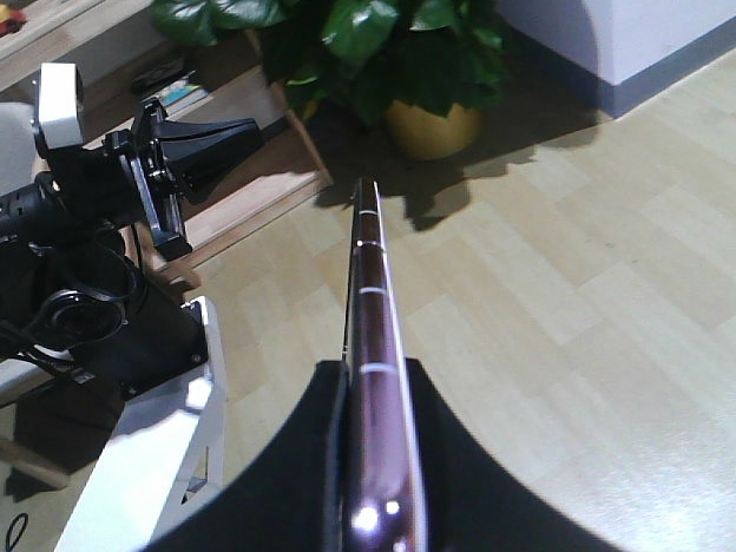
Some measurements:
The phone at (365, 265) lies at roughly 0.14 meters from the camera.
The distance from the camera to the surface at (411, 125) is 1.69 meters.
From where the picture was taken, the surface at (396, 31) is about 1.31 meters away.
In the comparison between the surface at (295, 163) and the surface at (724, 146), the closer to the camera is the surface at (724, 146).
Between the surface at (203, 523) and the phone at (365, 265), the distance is 0.08 meters.
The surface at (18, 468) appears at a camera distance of 1.44 meters.
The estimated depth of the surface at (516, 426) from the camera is 1.22 meters.
